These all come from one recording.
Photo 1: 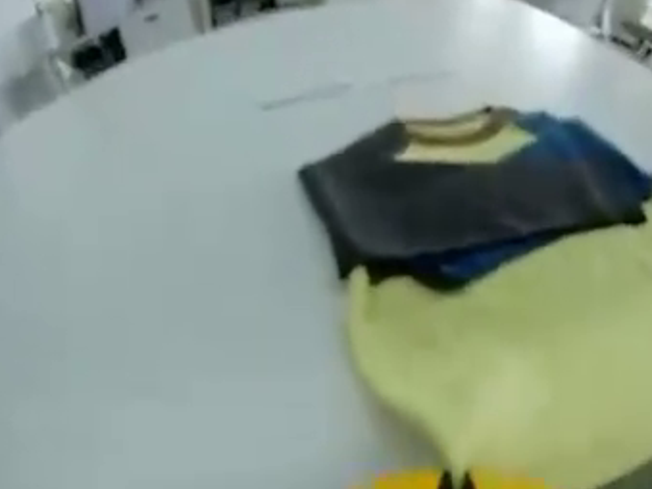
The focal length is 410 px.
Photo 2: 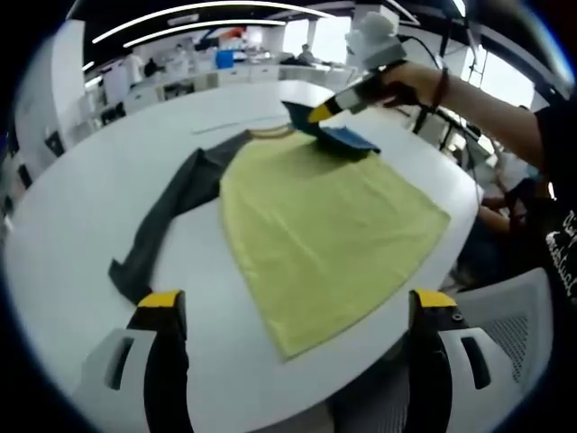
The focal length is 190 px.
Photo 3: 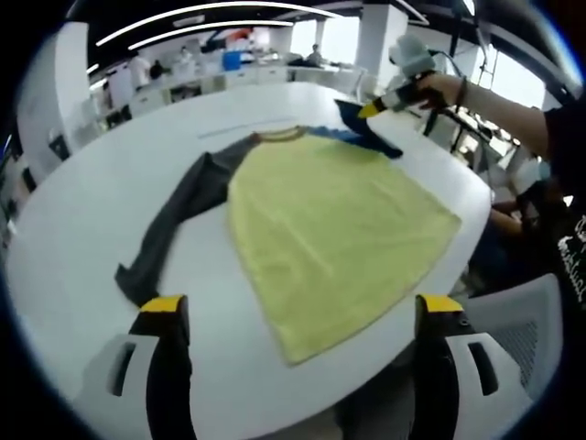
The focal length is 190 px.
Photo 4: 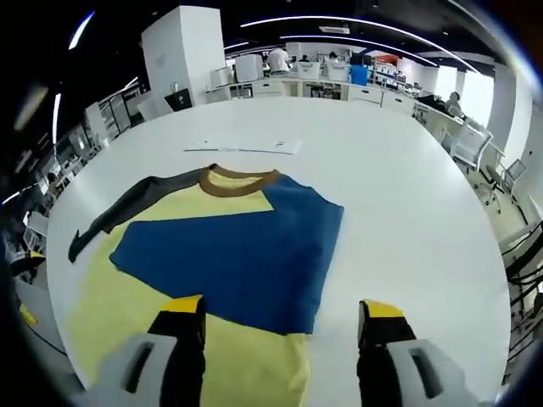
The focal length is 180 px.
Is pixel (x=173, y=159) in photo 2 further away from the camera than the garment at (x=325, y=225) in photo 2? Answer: yes
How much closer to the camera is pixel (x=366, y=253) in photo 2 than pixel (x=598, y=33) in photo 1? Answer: 173.5 cm
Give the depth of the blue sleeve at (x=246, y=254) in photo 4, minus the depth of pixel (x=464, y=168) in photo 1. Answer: -19.0 cm
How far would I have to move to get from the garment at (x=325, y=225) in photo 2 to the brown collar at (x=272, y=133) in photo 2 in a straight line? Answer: around 27.9 cm
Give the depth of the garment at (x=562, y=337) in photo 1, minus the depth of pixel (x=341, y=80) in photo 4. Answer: -131.8 cm
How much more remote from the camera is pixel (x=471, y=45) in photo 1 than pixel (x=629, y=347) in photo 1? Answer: around 45.1 cm
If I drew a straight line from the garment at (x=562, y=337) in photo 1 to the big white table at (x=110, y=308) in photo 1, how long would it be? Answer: around 36.0 cm
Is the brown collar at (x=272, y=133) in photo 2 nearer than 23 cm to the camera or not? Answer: no
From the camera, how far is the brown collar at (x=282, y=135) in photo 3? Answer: around 42.8 cm
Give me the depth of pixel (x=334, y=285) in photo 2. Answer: around 19.9 cm
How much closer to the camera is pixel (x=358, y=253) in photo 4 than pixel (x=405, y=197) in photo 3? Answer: 14.0 cm
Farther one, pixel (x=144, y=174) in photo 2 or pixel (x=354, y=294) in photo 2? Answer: pixel (x=144, y=174) in photo 2
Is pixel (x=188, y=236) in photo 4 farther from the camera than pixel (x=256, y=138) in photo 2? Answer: no
